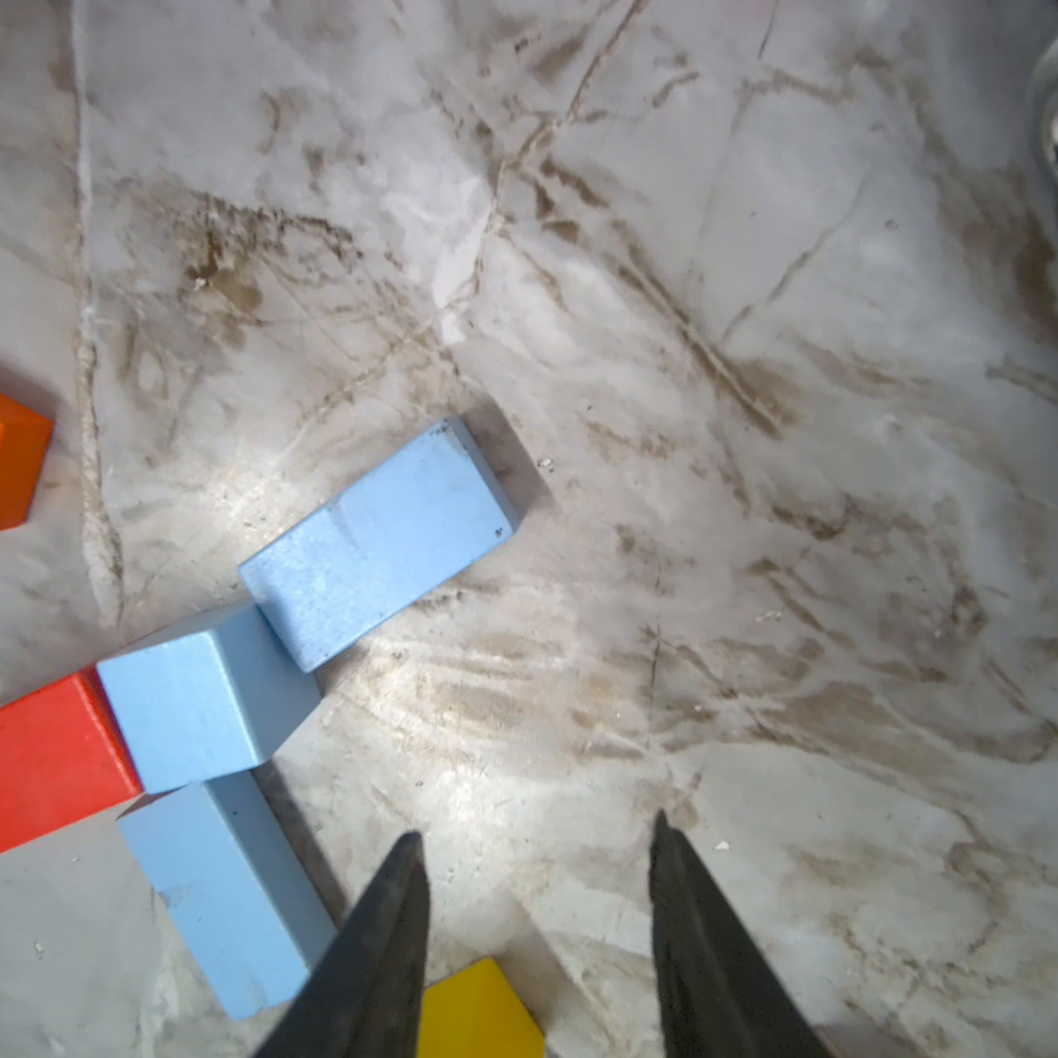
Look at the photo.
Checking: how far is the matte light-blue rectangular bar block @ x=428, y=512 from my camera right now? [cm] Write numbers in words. thirteen centimetres
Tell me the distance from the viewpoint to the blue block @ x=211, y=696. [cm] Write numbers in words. thirteen centimetres
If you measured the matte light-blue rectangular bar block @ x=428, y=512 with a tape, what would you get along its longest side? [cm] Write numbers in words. six centimetres
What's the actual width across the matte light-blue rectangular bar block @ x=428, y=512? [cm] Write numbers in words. three centimetres
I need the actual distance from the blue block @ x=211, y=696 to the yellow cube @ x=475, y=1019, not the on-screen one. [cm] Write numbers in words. ten centimetres
